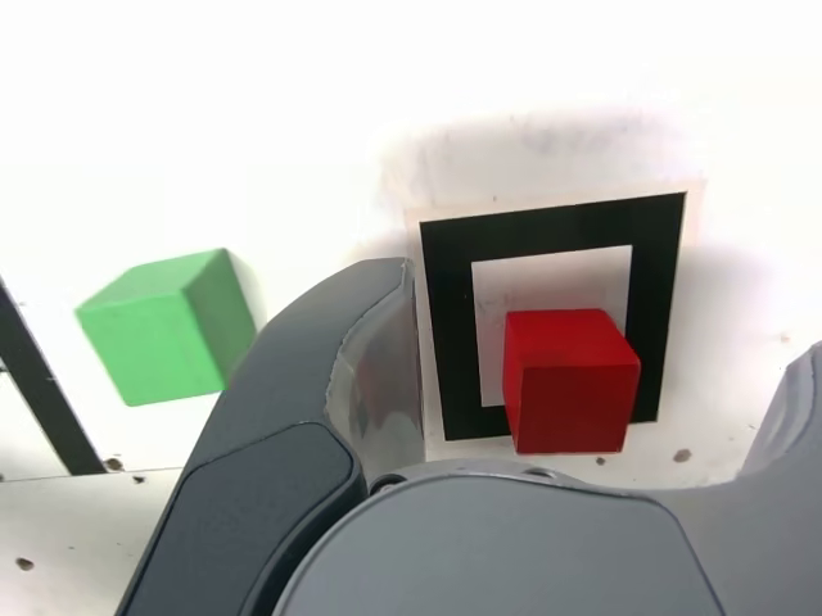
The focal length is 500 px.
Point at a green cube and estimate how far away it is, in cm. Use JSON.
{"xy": [167, 329], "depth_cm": 16.3}
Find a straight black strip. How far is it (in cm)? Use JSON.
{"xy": [37, 384], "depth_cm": 22.3}
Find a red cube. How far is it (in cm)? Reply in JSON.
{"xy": [569, 379], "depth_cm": 16.7}
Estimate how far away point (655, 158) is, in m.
0.176
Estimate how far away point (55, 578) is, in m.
0.284
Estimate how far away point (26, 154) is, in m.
0.178
